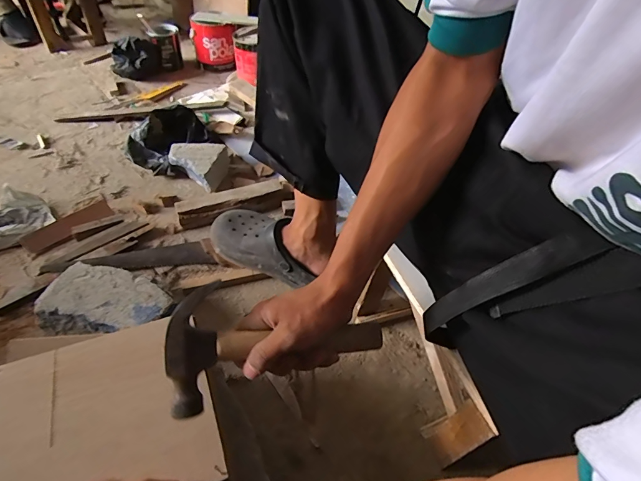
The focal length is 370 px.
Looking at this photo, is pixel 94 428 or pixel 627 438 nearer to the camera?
pixel 627 438

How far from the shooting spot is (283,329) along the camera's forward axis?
0.336 metres

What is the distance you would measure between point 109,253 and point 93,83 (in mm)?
749

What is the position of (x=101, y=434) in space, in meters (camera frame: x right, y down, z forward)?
(-0.227, 0.200, 0.370)

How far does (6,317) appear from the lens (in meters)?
0.604

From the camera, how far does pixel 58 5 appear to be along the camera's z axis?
1464 millimetres

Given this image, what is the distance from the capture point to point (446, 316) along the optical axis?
0.364m

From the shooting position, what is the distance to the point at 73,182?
854 mm

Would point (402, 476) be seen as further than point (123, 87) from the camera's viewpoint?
No

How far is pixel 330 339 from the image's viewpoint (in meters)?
0.362

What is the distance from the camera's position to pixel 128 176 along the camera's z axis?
89.0 centimetres

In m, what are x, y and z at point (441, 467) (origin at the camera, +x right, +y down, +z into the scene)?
(0.165, 0.313, 0.522)

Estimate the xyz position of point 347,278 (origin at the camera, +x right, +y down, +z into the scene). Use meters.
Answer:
(0.024, 0.036, 0.356)

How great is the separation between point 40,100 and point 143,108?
30.8cm

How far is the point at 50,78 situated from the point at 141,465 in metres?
1.289

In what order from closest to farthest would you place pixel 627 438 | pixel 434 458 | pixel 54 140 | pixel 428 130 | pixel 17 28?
pixel 627 438, pixel 428 130, pixel 434 458, pixel 54 140, pixel 17 28

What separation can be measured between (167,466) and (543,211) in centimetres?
41.2

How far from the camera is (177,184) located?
34.78 inches

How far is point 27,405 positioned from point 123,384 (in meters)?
0.097

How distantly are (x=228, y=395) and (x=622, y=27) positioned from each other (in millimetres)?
572

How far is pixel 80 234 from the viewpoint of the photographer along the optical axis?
719 mm

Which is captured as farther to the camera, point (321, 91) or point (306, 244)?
point (306, 244)

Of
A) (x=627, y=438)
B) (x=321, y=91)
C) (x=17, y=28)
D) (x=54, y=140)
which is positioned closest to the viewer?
(x=627, y=438)
